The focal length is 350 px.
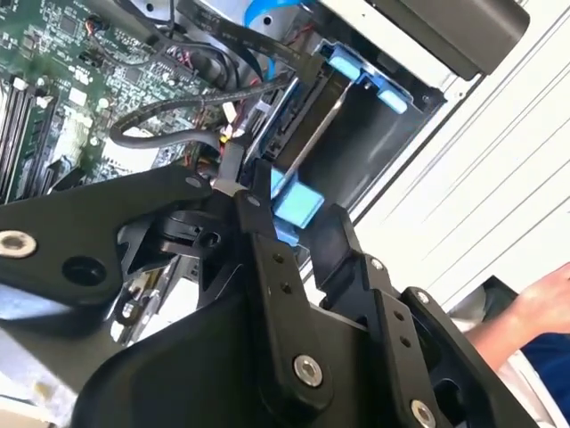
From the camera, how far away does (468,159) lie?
14.41 inches

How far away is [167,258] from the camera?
10.3cm

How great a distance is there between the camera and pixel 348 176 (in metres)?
0.242

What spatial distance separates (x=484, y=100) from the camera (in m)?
0.334

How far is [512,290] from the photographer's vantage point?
2.034ft

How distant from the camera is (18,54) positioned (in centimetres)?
30.4

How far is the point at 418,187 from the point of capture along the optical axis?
0.386m

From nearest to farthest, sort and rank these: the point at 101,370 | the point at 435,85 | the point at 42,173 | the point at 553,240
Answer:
the point at 101,370
the point at 435,85
the point at 42,173
the point at 553,240

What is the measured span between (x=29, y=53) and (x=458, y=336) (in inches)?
14.94

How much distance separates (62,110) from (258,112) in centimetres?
20.8

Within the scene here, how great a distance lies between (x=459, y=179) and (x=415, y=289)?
30.3 cm

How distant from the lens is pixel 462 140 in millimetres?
356

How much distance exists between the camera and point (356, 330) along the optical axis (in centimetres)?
9.3

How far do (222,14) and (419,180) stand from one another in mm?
262

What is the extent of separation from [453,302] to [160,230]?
477mm

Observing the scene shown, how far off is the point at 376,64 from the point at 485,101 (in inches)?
8.45

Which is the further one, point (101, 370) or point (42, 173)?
point (42, 173)

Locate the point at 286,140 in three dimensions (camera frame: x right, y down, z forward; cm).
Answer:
(0.1, -4.1, 20.3)

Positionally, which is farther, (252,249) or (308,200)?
(308,200)

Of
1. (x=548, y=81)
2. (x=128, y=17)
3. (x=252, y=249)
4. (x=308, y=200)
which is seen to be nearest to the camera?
(x=252, y=249)

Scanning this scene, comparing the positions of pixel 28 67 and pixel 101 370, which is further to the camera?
pixel 28 67

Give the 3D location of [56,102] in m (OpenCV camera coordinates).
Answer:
(-0.211, -0.101, 0.323)

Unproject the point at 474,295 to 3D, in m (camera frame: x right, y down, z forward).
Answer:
(0.374, 0.163, 0.687)
